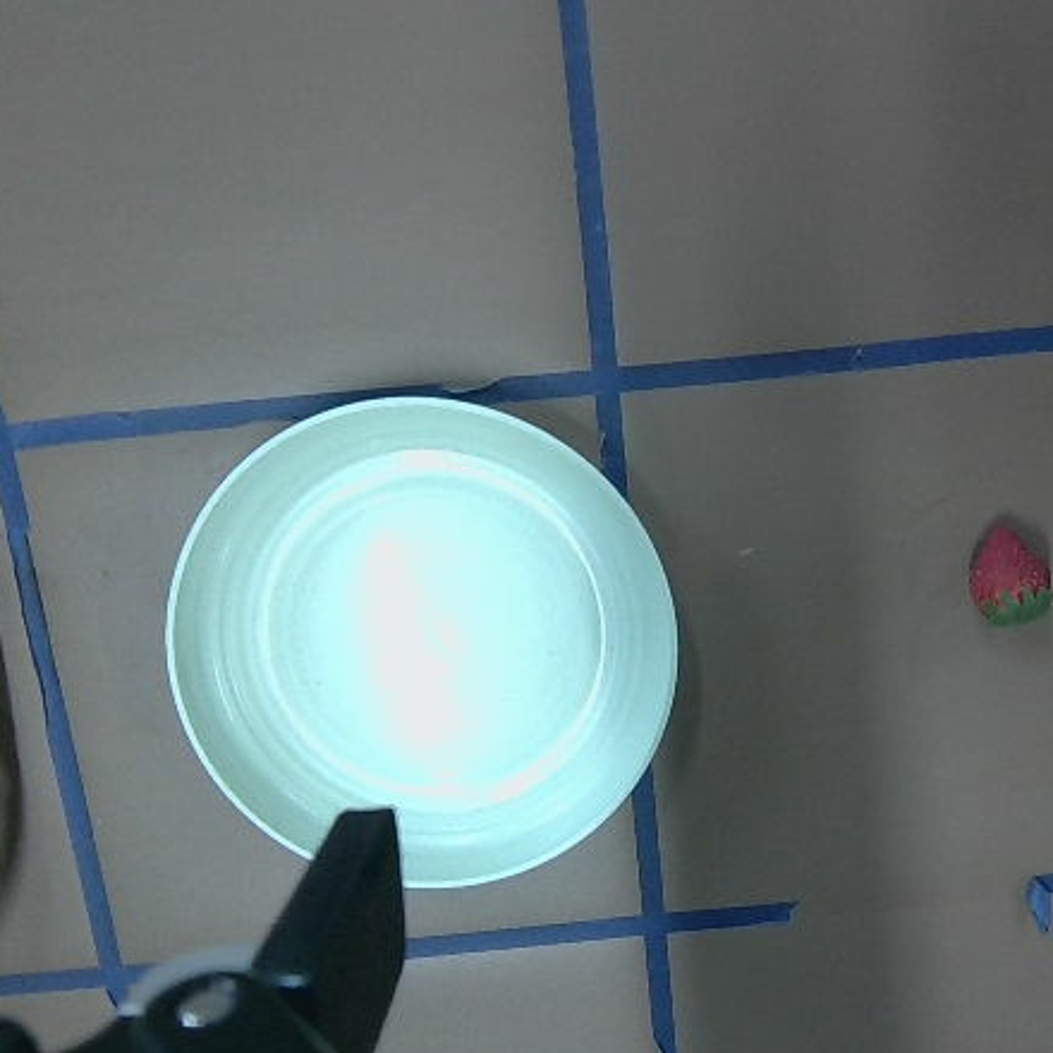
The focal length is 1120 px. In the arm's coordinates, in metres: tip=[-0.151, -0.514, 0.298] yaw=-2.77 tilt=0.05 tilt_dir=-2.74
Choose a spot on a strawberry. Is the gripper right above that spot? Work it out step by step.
Strawberry: pixel (1008, 577)
Going straight down, the gripper lands at: (660, 509)
Offset right in the picture ≈ 0.136 m
Offset up in the picture ≈ -0.027 m
Picture right, in the arm's axes = (cos(yaw), sin(yaw)) = (cos(-2.77), sin(-2.77)) = (-0.932, -0.363)
Picture up, in the arm's axes = (-sin(yaw), cos(yaw)) = (0.363, -0.932)
Move = offset right × picture right + offset up × picture up = 0.136 × (-0.932, -0.363) + (-0.027) × (0.363, -0.932) = (-0.137, -0.024) m
New position = tip + move = (-0.151, -0.514) + (-0.137, -0.024) = (-0.288, -0.538) m
Distance to move = √((-0.137)² + (-0.024)²) = 0.139 m
Lined up (within 0.02 m)? 0.139 ≥ 0.02, so no
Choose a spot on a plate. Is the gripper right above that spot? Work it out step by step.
Plate: pixel (424, 621)
Going straight down, the gripper lands at: (660, 509)
Offset right in the picture ≈ -0.097 m
Offset up in the picture ≈ -0.043 m
Picture right, in the arm's axes = (cos(yaw), sin(yaw)) = (cos(-2.77), sin(-2.77)) = (-0.932, -0.363)
Picture up, in the arm's axes = (-sin(yaw), cos(yaw)) = (0.363, -0.932)
Move = offset right × picture right + offset up × picture up = -0.097 × (-0.932, -0.363) + (-0.043) × (0.363, -0.932) = (0.075, 0.075) m
New position = tip + move = (-0.151, -0.514) + (0.075, 0.075) = (-0.076, -0.439) m
Distance to move = √(0.075² + 0.075²) = 0.106 m
Lined up (within 0.02 m)? 0.106 ≥ 0.02, so no
